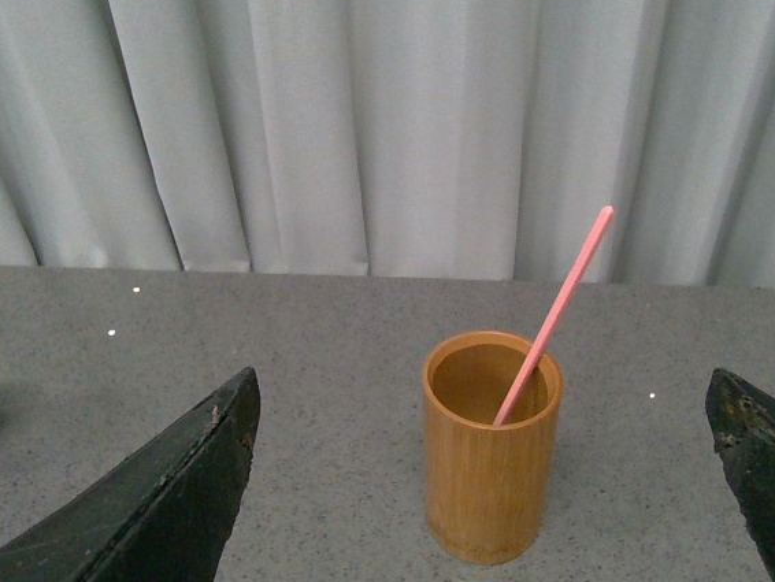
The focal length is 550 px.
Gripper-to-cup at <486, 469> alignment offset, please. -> Right: 0.024 m, then down: 0.181 m
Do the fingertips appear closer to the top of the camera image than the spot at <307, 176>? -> No
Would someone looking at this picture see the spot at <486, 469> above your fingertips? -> No
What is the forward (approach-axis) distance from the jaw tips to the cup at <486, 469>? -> 0.127 m
